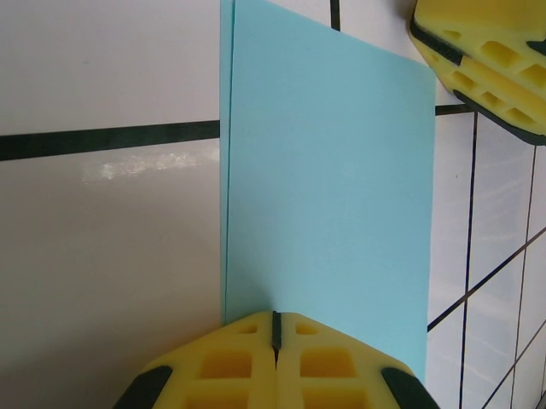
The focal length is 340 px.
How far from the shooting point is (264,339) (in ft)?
0.246

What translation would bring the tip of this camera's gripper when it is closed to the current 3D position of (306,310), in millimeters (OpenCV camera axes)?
(9, -2, 11)

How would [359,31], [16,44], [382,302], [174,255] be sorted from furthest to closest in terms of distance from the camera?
[382,302], [359,31], [174,255], [16,44]

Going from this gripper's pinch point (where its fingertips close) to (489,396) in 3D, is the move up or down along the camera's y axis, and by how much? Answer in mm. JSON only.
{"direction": "down", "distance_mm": 100}

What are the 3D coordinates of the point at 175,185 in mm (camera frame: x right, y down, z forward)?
(-21, -5, 73)

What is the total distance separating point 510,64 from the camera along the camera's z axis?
9.4 cm

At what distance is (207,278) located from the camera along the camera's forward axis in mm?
81

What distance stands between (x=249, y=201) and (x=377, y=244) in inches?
2.37

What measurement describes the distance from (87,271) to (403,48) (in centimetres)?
12.0

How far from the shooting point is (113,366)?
0.070 metres

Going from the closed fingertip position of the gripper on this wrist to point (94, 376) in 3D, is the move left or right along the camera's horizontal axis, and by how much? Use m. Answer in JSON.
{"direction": "left", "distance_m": 0.037}

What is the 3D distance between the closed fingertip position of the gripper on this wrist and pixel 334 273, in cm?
2.8

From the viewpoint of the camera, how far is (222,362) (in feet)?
0.236

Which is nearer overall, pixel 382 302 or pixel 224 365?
pixel 224 365

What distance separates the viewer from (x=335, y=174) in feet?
0.342

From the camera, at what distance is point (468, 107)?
0.513ft

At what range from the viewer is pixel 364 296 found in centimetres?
12.3

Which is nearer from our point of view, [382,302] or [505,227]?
[382,302]

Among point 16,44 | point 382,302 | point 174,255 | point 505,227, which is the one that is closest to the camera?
point 16,44

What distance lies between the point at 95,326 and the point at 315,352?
0.045 meters

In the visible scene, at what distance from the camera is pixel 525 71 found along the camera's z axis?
3.73 inches

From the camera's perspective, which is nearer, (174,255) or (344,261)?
(174,255)

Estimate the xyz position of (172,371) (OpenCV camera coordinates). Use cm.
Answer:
(-1.8, 3.1, 6.3)

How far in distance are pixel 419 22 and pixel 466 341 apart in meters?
0.175

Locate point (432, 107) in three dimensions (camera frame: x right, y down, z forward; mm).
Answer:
(64, -40, 134)

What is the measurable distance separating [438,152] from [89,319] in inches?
5.50
